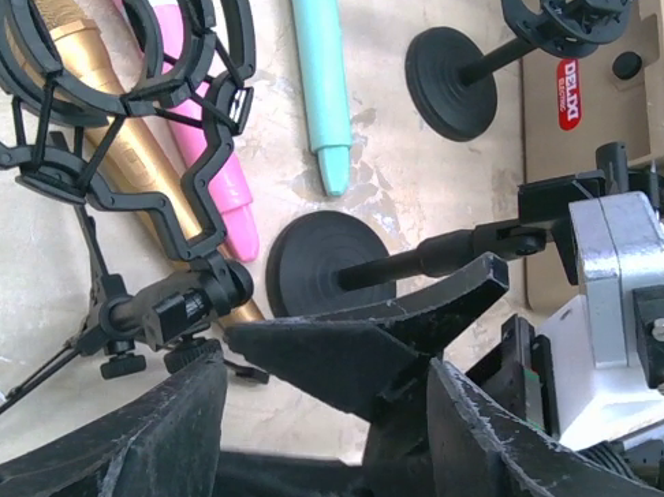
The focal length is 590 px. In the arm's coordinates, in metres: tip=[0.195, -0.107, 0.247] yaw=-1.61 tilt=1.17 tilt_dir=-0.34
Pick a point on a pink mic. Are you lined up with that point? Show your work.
Pink mic: pixel (231, 194)
Going straight down, the gripper lands at: (101, 390)
Gap right in the image ≈ 0.059 m
Gap up in the image ≈ 0.123 m
Image right, in the arm's axes = (cos(yaw), sin(yaw)) = (cos(-1.61), sin(-1.61)) = (-0.039, -0.999)
Image up, in the arm's axes = (-sin(yaw), cos(yaw)) = (0.999, -0.039)
Move = gap right × image right + gap up × image up = 0.059 × (-0.039, -0.999) + 0.123 × (0.999, -0.039) = (0.121, -0.064) m
Target = tip + move = (0.195, -0.107) + (0.121, -0.064) = (0.316, -0.171) m
Distance to move = √(0.121² + (-0.064)²) = 0.137 m
Lined up (within 0.02 m)? 0.137 ≥ 0.02, so no
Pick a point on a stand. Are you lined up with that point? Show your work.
Stand: pixel (577, 19)
Going straight down, the gripper lands at: (101, 390)
Gap right in the image ≈ 0.225 m
Gap up in the image ≈ 0.235 m
Image right, in the arm's axes = (cos(yaw), sin(yaw)) = (cos(-1.61), sin(-1.61)) = (-0.039, -0.999)
Image up, in the arm's axes = (-sin(yaw), cos(yaw)) = (0.999, -0.039)
Move = gap right × image right + gap up × image up = 0.225 × (-0.039, -0.999) + 0.235 × (0.999, -0.039) = (0.226, -0.234) m
Target = tip + move = (0.195, -0.107) + (0.226, -0.234) = (0.421, -0.341) m
Distance to move = √(0.226² + (-0.234)²) = 0.325 m
Lined up (within 0.02 m)? 0.325 ≥ 0.02, so no
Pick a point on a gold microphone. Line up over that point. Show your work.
Gold microphone: pixel (138, 167)
Going straight down, the gripper lands at: (101, 390)
Gap right in the image ≈ 0.000 m
Gap up in the image ≈ 0.127 m
Image right, in the arm's axes = (cos(yaw), sin(yaw)) = (cos(-1.61), sin(-1.61)) = (-0.039, -0.999)
Image up, in the arm's axes = (-sin(yaw), cos(yaw)) = (0.999, -0.039)
Move = gap right × image right + gap up × image up = 0.000 × (-0.039, -0.999) + 0.127 × (0.999, -0.039) = (0.127, -0.005) m
Target = tip + move = (0.195, -0.107) + (0.127, -0.005) = (0.322, -0.112) m
Distance to move = √(0.127² + (-0.005)²) = 0.127 m
Lined up before the move (within 0.02 m)? 0.127 ≥ 0.02, so no
